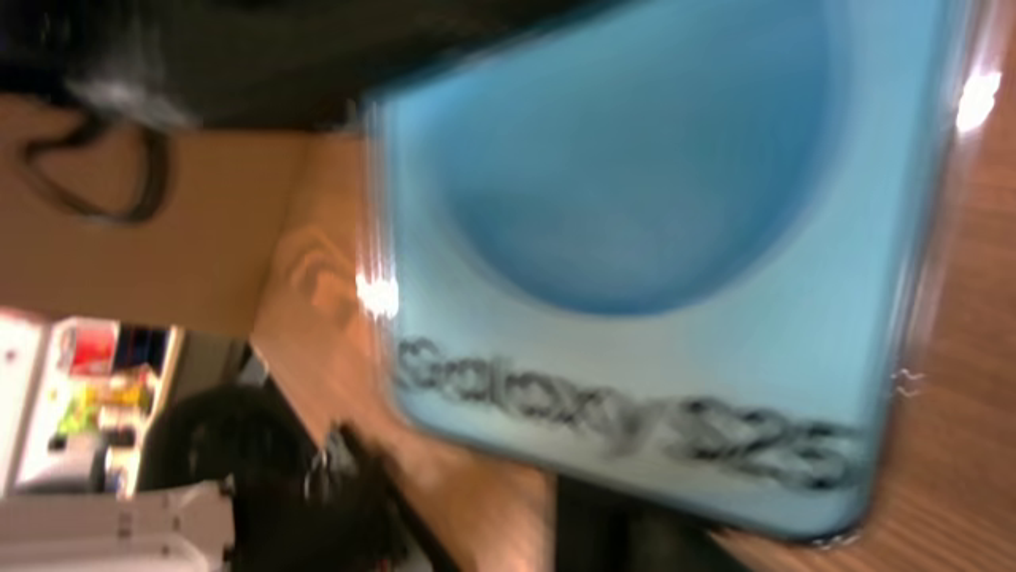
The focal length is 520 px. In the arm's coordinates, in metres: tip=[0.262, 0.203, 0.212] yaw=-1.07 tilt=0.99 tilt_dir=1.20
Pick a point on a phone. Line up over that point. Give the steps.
Phone: at (654, 196)
Spot straight below the gripper: (827, 444)
Error right in the image ≈ 0.045 m (as if seen from straight overhead; perspective puts the point's pixel left of the landing spot)
Error up in the image ≈ 0.035 m
Image right, in the arm's axes = (cos(yaw), sin(yaw)) = (cos(-1.07), sin(-1.07)) = (0.480, -0.877)
Image up, in the arm's axes = (-sin(yaw), cos(yaw)) = (0.877, 0.480)
Move = error right × image right + error up × image up = 0.045 × (0.480, -0.877) + 0.035 × (0.877, 0.480) = (0.052, -0.023) m
Target = tip + move = (0.262, 0.203) + (0.052, -0.023) = (0.314, 0.180) m
Distance to move = √(0.052² + (-0.023)²) = 0.057 m
Lined up before moving (within 0.02 m)? 0.057 ≥ 0.02, so no
